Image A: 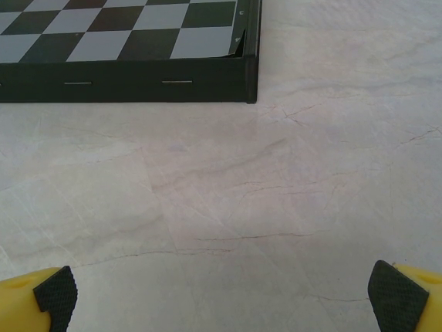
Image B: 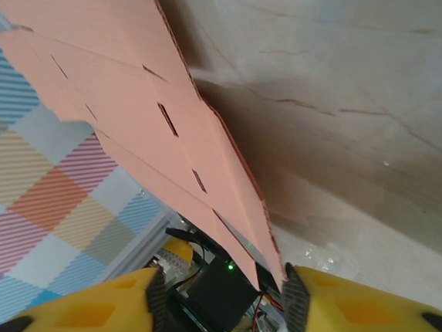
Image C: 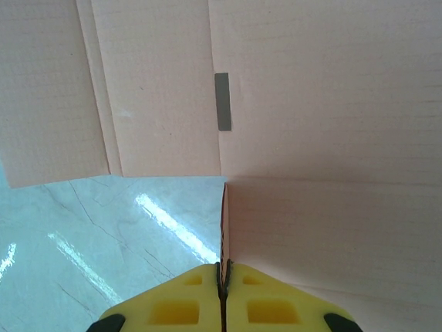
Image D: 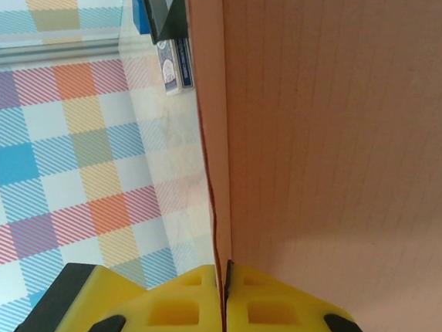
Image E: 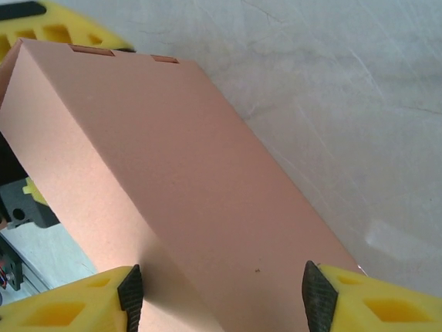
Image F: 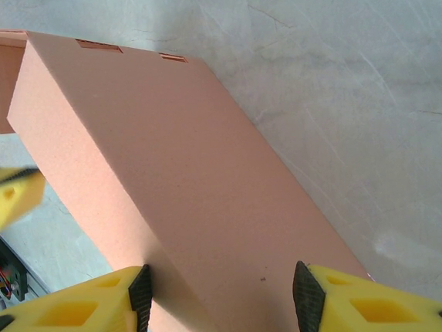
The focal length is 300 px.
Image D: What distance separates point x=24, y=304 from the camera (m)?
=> 0.684 metres
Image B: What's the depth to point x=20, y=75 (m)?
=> 0.377 metres
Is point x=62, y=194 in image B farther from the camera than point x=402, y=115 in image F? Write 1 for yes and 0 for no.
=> 1
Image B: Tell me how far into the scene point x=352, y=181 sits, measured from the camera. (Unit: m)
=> 0.079 metres
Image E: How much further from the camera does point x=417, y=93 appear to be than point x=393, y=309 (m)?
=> 0.057 metres
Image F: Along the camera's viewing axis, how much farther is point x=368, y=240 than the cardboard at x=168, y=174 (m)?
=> 0.047 metres
